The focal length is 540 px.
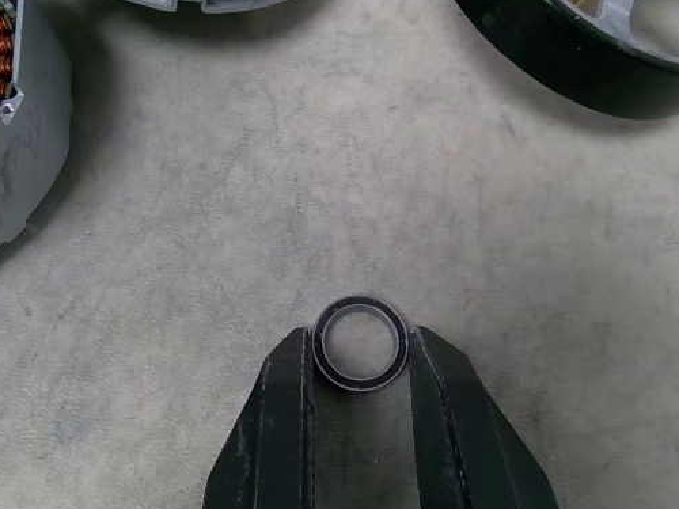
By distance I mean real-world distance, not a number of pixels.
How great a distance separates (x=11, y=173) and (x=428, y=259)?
8.6 cm

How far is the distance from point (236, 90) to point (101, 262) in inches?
2.04

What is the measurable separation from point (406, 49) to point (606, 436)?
4.01 inches

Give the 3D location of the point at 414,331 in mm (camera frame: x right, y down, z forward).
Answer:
(14, 14, 100)

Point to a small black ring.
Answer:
(360, 304)

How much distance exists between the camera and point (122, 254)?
0.361ft

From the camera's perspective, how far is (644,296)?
12.2 cm

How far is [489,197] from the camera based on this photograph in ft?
0.423

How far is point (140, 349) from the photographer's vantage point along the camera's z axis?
0.343 feet

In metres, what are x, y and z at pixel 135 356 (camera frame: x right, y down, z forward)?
(-0.041, 0.020, 0.104)

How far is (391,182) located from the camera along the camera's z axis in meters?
0.127

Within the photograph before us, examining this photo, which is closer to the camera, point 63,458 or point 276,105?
point 63,458

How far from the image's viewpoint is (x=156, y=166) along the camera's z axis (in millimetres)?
117

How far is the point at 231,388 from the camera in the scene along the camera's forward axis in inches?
4.06

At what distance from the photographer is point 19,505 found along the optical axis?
9.2 centimetres

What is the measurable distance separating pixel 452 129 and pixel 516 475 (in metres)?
0.089

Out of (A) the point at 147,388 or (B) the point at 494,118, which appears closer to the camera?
(A) the point at 147,388
